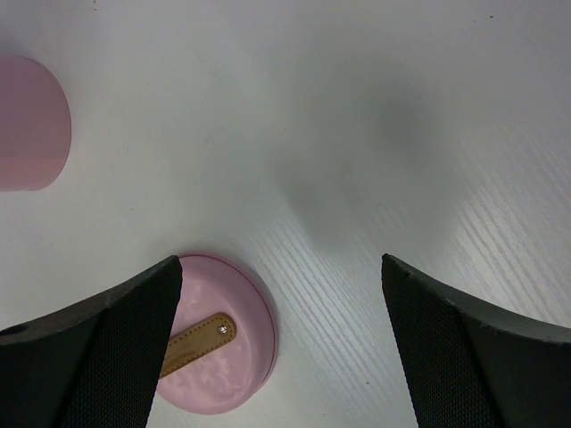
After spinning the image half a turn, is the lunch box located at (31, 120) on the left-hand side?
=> No
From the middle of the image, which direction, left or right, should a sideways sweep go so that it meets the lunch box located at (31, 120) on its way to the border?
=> Left
